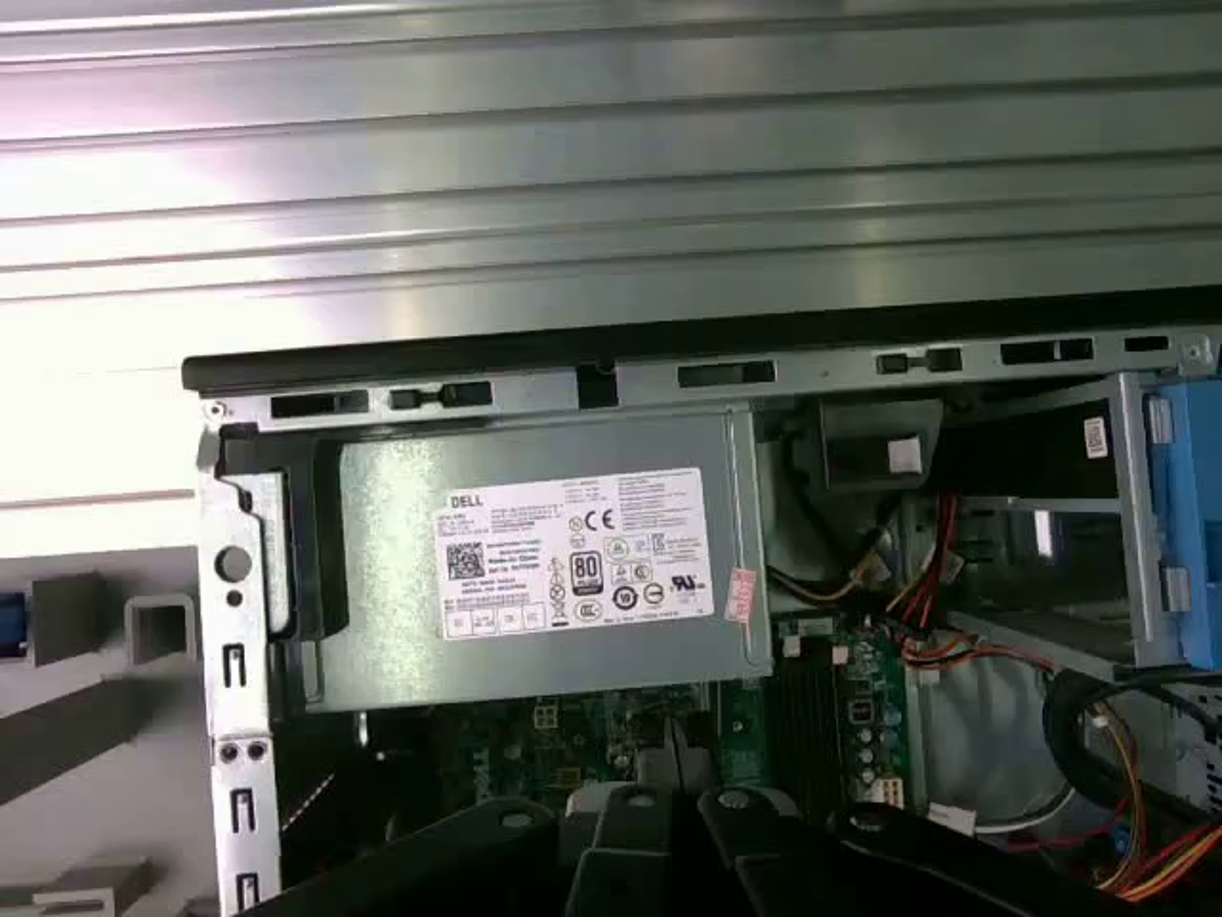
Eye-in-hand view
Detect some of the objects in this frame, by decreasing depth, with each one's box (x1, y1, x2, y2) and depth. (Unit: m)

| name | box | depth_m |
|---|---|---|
| green motherboard | [834, 629, 911, 806] | 0.357 |
| green motherboard | [432, 682, 768, 810] | 0.352 |
| black cable bundle | [1043, 669, 1222, 823] | 0.300 |
| silver power supply unit | [311, 411, 769, 711] | 0.216 |

